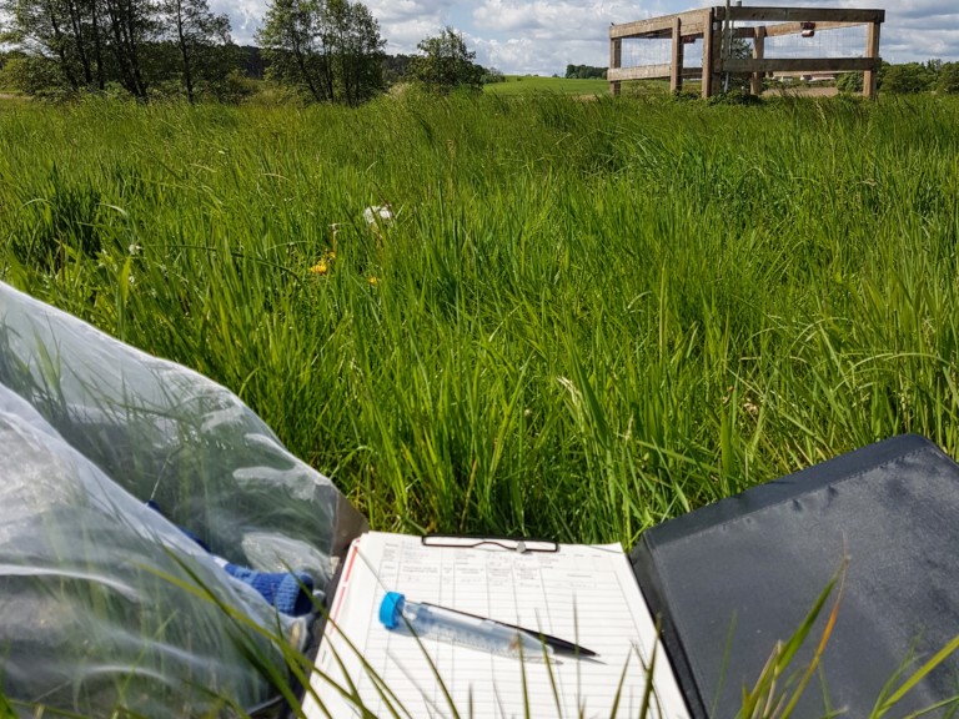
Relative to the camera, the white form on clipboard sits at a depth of 776 millimetres.
